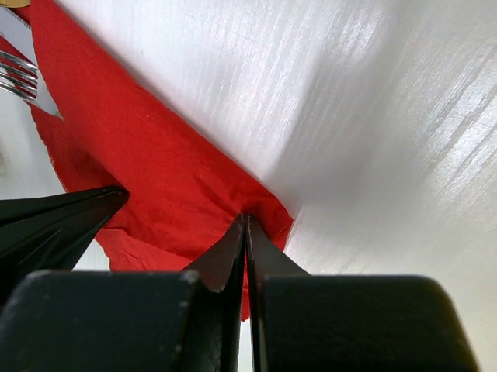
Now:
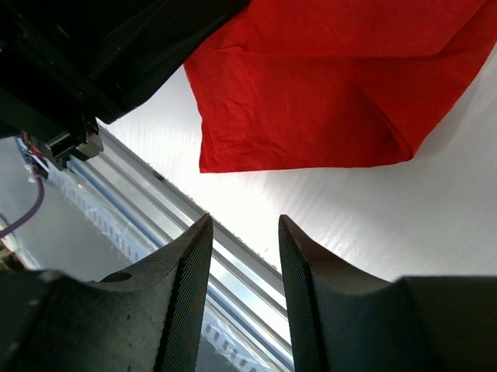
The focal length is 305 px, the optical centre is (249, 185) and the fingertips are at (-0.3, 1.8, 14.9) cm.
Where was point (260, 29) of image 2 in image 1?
[138, 220]
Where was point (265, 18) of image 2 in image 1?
[141, 214]
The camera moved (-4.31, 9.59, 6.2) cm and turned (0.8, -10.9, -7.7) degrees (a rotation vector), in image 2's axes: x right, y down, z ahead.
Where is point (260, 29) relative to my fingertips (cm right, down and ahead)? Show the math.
Match in image 1: (138, 220)
Lens distortion: small
With the camera's turn undone = (138, 220) rotated by (-0.8, 10.9, 7.7) degrees = (196, 212)
Parallax in y = 212 - 29 = 183 px
Pixels from centre = 212 - 185 = 27 px
Depth = (focal length * move down - pixels from centre * move ahead) / parallax = (305 * 9.59 - 27 * 6.2) / 183 = (2924.95 - 167.4) / 183 = 2757.55 / 183 = 15.1 cm
Right of the camera = (x - centre x) * depth / focal length = (260 - 249) * 15.1 / 305 = 0.5 cm
Down from the camera = (y - centre y) * depth / focal length = (29 - 185) * 15.1 / 305 = -7.7 cm
Offset = (right, down, depth) - fingertips = (0.5, -7.7, 15.1) - (-0.3, 1.8, 14.9) = (0.8, -9.5, 0.2) cm
Between the fingers? no
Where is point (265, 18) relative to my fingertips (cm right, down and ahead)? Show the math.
Match in image 1: (141, 214)
Lens distortion: small
With the camera's turn undone = (141, 214) rotated by (-0.8, 10.9, 7.7) degrees = (200, 207)
Parallax in y = 207 - 18 = 189 px
Pixels from centre = 207 - 185 = 22 px
Depth = (focal length * move down - pixels from centre * move ahead) / parallax = (305 * 9.59 - 22 * 6.2) / 189 = (2924.95 - 136.4) / 189 = 2788.55 / 189 = 14.8 cm
Right of the camera = (x - centre x) * depth / focal length = (265 - 249) * 14.8 / 305 = 0.8 cm
Down from the camera = (y - centre y) * depth / focal length = (18 - 185) * 14.8 / 305 = -8.1 cm
Offset = (right, down, depth) - fingertips = (0.8, -8.1, 14.8) - (-0.3, 1.8, 14.9) = (1.1, -9.9, -0.1) cm
Between the fingers? no
